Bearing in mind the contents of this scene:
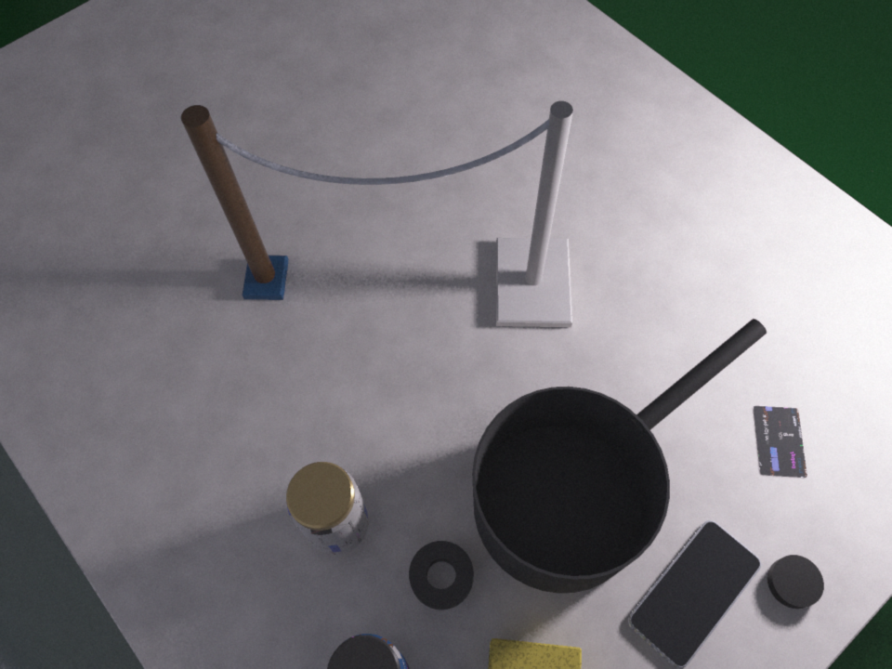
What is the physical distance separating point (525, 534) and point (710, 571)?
20.4cm

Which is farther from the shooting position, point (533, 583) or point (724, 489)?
point (724, 489)

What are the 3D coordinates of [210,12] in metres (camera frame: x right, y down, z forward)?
(-0.376, -0.514, 1.261)

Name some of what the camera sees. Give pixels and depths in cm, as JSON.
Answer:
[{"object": "jar", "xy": [327, 507], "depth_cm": 77.9}, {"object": "cap", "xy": [795, 582], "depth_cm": 84.9}]

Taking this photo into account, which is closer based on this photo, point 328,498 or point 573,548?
point 328,498

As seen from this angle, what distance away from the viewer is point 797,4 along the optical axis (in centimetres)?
226.2

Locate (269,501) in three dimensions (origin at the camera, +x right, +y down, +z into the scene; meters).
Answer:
(-0.203, 0.193, 0.913)

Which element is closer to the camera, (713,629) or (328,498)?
(328,498)

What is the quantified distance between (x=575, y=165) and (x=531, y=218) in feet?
0.363

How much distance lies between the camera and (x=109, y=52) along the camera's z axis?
1227mm

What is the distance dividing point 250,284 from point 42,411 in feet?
0.962

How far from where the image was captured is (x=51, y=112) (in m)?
1.175

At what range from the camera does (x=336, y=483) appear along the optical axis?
0.789m

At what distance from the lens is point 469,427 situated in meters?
0.948

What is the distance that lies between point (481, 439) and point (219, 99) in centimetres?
69.4

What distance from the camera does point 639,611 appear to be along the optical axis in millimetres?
845

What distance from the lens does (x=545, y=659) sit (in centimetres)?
80.3

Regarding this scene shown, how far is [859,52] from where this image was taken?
85.71 inches
